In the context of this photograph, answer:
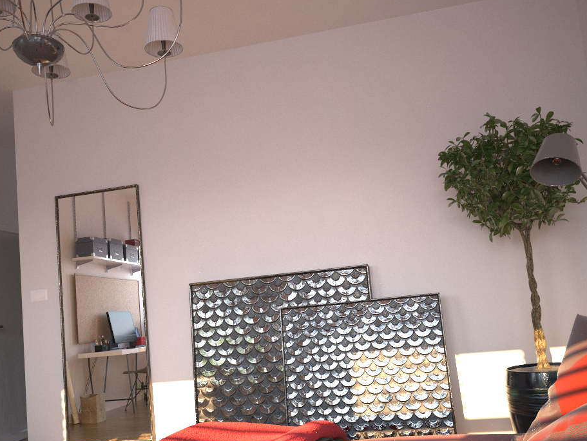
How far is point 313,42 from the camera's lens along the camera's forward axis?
4.09 meters

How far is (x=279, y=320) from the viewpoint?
12.4ft

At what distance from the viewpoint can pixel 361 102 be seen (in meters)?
3.96

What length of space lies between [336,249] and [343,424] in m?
1.13

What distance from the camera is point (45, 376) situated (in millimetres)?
4187

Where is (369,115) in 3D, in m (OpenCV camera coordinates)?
(0.52, -0.71, 3.94)

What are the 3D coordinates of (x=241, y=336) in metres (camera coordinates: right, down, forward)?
(-0.35, 0.78, 3.81)

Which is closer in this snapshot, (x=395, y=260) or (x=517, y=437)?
(x=517, y=437)

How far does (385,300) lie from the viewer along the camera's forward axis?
3.59 metres

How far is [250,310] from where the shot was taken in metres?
3.83

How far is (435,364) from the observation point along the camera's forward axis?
11.2 feet

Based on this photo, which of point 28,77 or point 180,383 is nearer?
point 180,383

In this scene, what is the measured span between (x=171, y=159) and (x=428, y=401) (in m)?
2.43

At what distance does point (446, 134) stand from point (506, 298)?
113 cm

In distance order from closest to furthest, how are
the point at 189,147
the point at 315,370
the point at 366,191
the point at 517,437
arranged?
the point at 517,437 → the point at 315,370 → the point at 366,191 → the point at 189,147

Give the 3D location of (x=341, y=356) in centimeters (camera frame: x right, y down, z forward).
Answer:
(30, 86, 355)

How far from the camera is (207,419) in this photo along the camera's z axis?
3.75 m

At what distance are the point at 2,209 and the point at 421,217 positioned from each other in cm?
422

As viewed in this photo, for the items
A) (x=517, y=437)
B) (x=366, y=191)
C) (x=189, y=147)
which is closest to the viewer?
(x=517, y=437)

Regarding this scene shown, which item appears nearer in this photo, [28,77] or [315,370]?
[315,370]

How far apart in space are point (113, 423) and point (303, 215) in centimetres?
202

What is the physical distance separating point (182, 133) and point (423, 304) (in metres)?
2.11

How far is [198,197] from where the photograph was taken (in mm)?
4120
